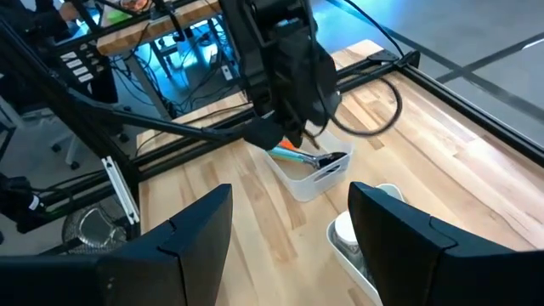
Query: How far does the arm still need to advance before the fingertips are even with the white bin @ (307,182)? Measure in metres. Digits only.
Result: 0.347
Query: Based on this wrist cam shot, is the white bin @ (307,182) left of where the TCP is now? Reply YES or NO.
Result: NO
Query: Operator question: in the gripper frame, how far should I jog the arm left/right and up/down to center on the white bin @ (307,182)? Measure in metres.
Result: right by 0.055, down by 0.169
